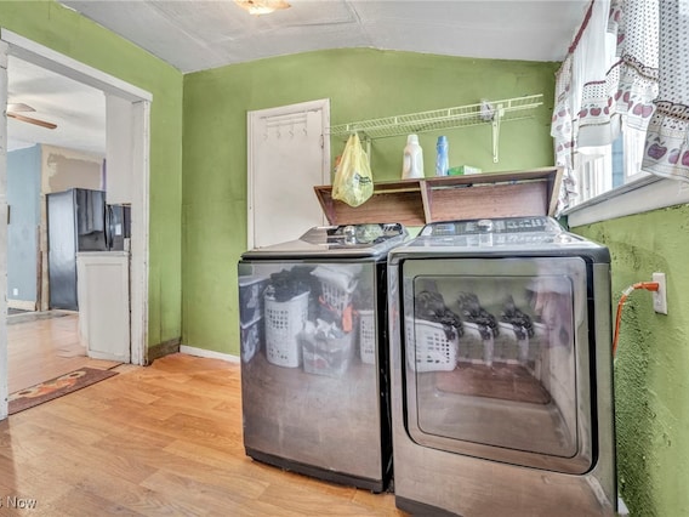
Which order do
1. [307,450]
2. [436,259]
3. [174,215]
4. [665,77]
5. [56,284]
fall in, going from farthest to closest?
[56,284] → [174,215] → [307,450] → [436,259] → [665,77]

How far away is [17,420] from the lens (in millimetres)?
1916

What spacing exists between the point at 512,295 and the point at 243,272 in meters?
1.06

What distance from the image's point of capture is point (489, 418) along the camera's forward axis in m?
1.07

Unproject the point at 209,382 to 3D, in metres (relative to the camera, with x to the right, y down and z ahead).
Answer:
(-0.93, 0.87, 2.41)

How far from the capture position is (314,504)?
50.1 inches

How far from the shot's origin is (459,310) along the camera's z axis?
112 cm

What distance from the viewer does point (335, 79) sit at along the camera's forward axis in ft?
8.23

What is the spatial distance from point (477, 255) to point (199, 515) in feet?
4.33

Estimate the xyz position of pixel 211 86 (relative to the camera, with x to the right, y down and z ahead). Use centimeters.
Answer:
(-113, -147, 296)

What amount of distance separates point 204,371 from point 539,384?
7.66ft

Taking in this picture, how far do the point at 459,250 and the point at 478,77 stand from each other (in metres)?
1.59

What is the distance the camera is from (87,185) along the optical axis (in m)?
5.95

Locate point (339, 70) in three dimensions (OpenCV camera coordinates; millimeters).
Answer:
(-34, -1370, 2493)

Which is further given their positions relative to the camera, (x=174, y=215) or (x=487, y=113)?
(x=174, y=215)

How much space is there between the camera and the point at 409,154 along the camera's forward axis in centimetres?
212

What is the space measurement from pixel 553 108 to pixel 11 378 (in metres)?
4.04

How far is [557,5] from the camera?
154 centimetres

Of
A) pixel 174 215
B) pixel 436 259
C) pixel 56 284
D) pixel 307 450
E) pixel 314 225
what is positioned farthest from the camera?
pixel 56 284

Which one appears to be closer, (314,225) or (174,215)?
(314,225)

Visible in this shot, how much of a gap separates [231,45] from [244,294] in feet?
6.86

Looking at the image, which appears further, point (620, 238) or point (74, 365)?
point (74, 365)

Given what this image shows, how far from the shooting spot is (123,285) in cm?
279
